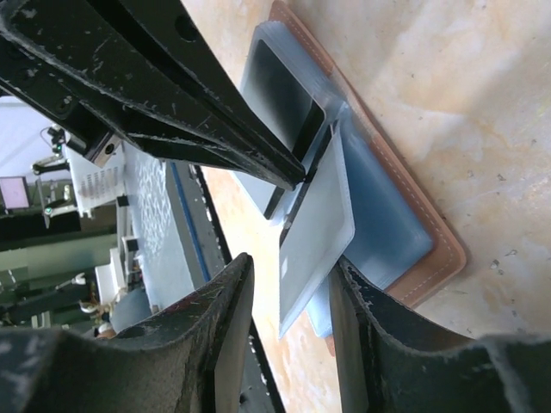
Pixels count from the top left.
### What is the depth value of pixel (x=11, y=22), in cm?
10.1cm

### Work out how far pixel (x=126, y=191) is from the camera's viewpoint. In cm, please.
94.4cm

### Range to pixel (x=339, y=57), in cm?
16.2cm

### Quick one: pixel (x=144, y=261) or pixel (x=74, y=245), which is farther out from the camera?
pixel (x=74, y=245)

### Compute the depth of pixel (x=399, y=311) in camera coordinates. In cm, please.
8.6cm

